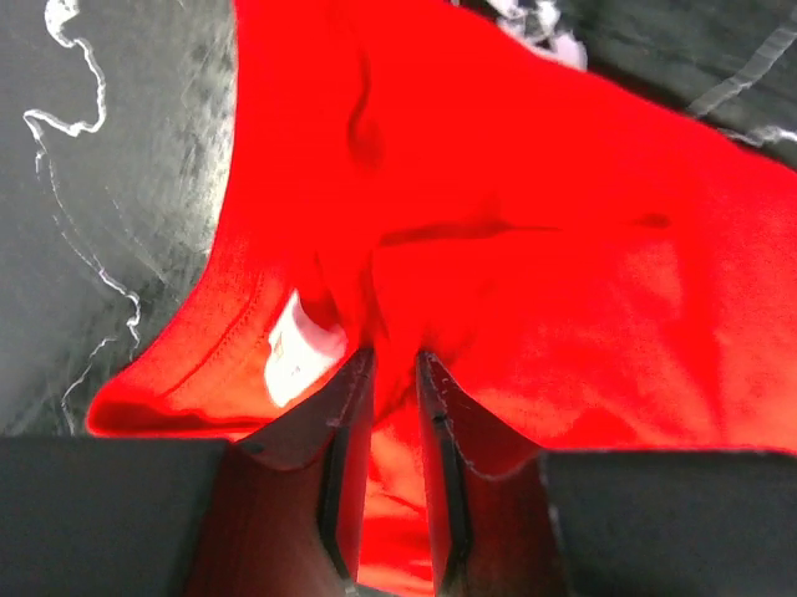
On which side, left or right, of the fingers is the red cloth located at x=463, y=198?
right
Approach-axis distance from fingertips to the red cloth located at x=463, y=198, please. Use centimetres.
1.1 cm
